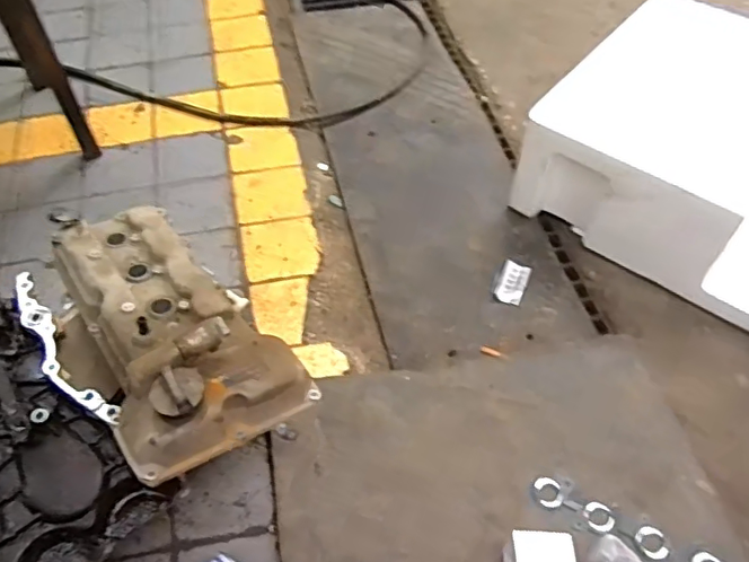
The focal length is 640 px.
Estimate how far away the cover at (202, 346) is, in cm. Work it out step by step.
Edges: (58, 215), (220, 456)
Physical size ≈ 34.8 cm
Size in pixels = √((220 − 58)² + (456 − 215)²) = 290 px
Distance = focal length × physical size / size in pixels = 640 × 34.8 / 290 = 76.8 cm
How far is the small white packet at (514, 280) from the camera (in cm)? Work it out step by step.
Edges: (519, 263), (503, 304)
Physical size ≈ 8.1 cm
Size in pixels = √((519 − 503)² + (304 − 263)²) = 44 px
Distance = focal length × physical size / size in pixels = 640 × 8.1 / 44 = 117.8 cm
